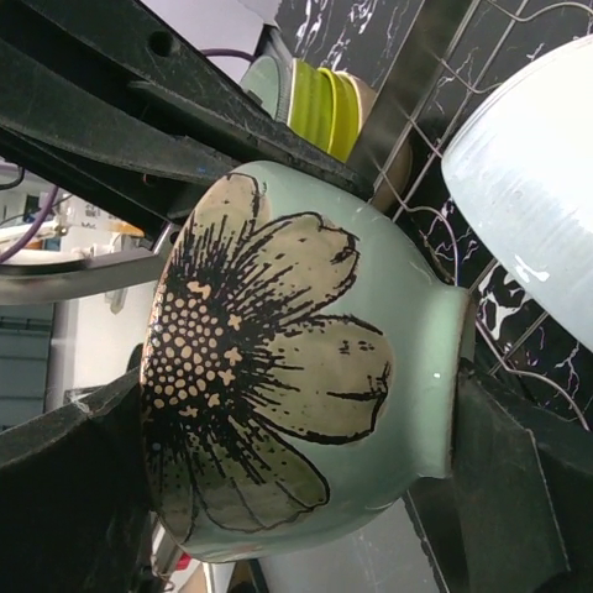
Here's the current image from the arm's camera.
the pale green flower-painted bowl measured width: 6.7 centimeters
